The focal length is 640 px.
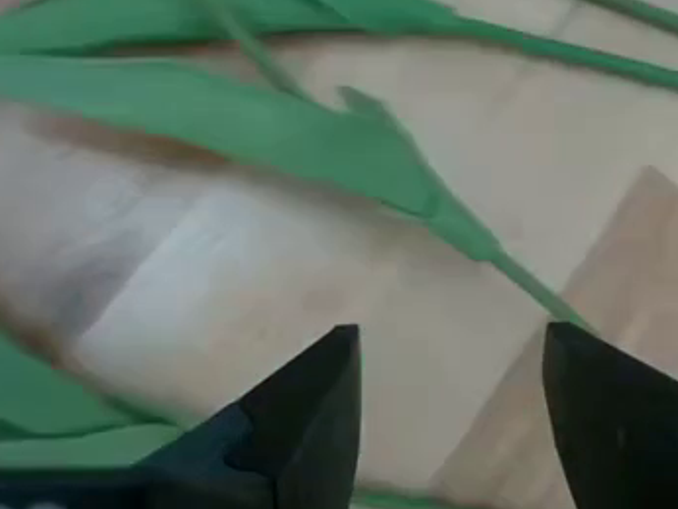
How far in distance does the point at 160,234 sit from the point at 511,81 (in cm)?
10.1

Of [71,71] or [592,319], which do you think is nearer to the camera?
[71,71]

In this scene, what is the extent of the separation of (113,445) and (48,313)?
0.035 metres

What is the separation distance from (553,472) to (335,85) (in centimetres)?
11.5

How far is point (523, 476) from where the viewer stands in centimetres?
16.0

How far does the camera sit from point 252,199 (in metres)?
0.160

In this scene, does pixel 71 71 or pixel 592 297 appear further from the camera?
pixel 592 297

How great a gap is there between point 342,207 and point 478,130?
4.2 centimetres

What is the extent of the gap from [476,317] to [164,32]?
0.338 ft

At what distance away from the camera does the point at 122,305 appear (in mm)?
154

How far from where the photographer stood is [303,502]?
66 millimetres

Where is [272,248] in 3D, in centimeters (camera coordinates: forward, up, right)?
(15.9, 0.2, -1.6)

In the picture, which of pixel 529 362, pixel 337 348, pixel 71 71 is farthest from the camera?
pixel 529 362

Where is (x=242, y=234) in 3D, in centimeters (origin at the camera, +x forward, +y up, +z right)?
(15.9, 0.5, -2.3)

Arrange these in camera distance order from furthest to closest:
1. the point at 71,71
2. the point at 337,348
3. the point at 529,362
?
the point at 529,362 > the point at 71,71 > the point at 337,348

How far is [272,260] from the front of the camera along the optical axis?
159mm

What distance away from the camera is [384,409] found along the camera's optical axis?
0.519ft

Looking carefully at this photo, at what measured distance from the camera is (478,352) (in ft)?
0.532

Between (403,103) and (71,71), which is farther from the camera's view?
(403,103)

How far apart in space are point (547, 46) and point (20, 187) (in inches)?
5.46

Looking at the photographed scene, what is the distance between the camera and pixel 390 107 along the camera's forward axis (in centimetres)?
16.6

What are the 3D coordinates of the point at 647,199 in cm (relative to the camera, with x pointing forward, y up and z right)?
(17.1, 1.6, 8.7)

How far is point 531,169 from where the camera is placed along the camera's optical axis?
0.553 feet
